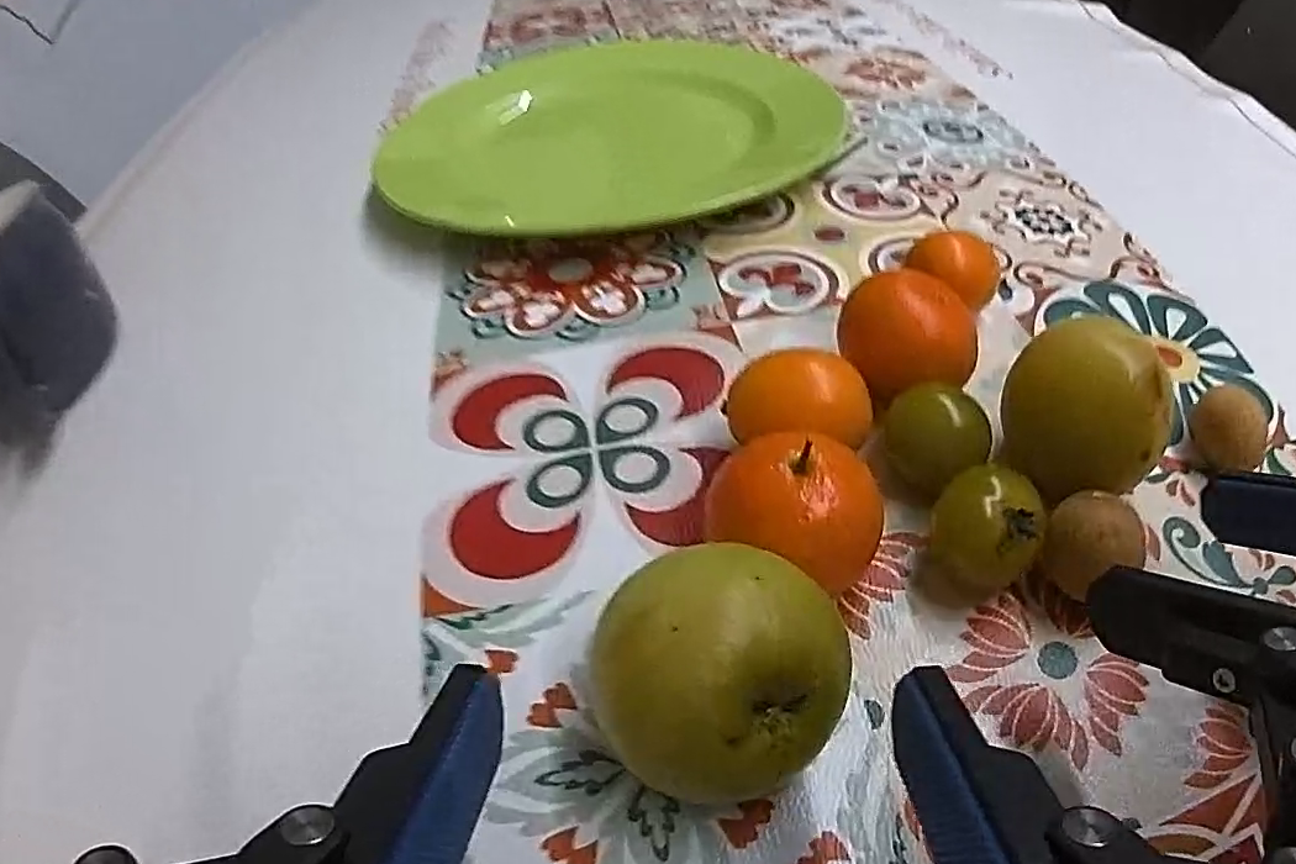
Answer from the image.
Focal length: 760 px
Input: is the green apple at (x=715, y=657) too wide for a gripper opening of 70 mm? (yes/no)
Output: No
Input: Hey, the place where the green apple at (x=715, y=657) is: how would the green plate at (x=618, y=132) have to move to get there, in the camera's left/right, up/down and forward/back? In millimeters, please. Use signs: + is right and down and forward.
Output: (40, 197, -211)
